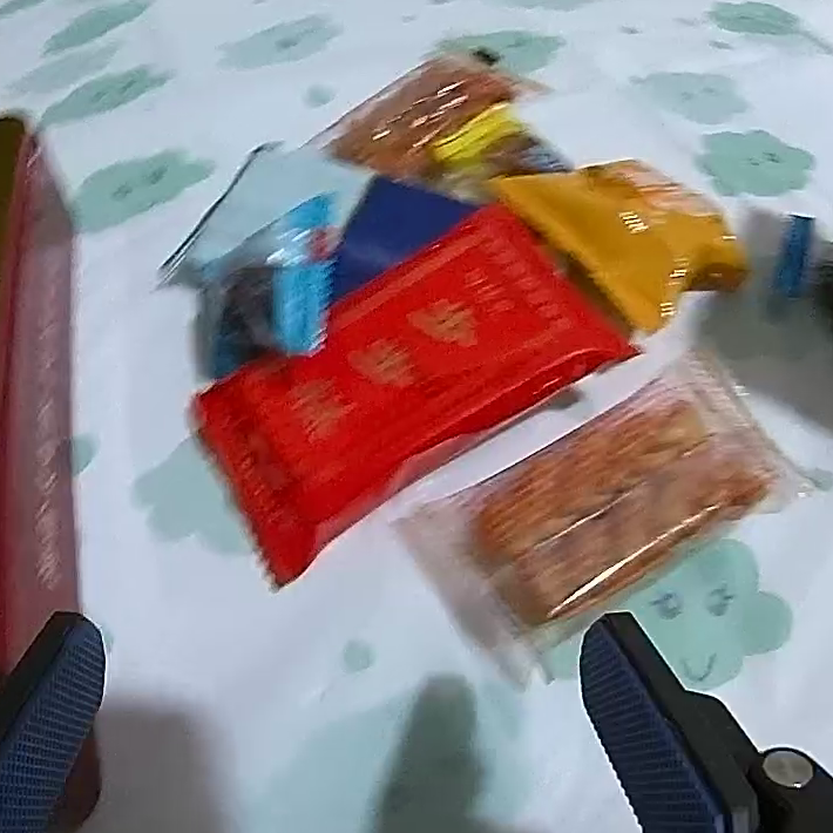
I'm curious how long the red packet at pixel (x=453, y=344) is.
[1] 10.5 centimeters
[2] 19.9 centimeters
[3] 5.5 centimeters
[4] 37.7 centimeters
[1]
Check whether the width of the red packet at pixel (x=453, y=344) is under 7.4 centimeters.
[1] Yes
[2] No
[1]
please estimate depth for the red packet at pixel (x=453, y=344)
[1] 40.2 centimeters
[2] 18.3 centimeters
[2]
